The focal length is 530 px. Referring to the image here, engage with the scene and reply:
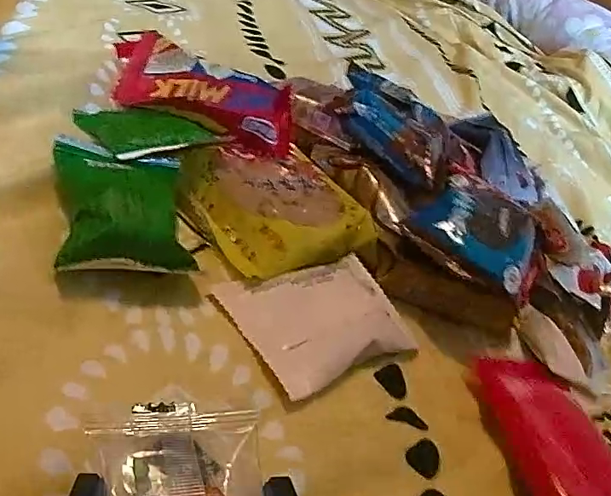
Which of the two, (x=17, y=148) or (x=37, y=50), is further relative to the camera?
(x=37, y=50)

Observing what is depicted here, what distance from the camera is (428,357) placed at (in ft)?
0.704

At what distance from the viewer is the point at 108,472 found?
111 millimetres

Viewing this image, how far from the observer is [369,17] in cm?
70.3

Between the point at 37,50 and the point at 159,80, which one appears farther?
the point at 37,50

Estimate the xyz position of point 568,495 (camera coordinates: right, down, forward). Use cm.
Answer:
(10.0, 8.0, 15.7)

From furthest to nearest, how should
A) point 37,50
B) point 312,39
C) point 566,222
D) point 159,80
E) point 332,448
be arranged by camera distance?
1. point 312,39
2. point 566,222
3. point 37,50
4. point 159,80
5. point 332,448

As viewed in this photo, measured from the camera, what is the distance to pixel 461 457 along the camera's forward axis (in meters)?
0.182

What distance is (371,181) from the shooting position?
24.8 cm

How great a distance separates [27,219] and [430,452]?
0.164 metres

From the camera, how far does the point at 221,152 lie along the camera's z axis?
0.749 feet

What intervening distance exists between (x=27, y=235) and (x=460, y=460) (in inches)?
6.86

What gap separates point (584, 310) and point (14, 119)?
333mm

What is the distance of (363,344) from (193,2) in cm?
37.0

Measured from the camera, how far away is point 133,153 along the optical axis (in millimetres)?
191

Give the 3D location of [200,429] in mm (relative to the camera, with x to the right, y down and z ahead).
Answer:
(-27, 47, 129)

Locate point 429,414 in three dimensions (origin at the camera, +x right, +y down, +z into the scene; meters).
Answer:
(0.050, 0.061, 0.191)

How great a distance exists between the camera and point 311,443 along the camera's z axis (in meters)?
0.153

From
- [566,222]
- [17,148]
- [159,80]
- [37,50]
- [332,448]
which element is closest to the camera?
[332,448]

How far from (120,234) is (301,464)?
90 mm

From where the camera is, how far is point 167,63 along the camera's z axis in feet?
0.739

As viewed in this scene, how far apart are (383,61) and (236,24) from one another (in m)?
0.189
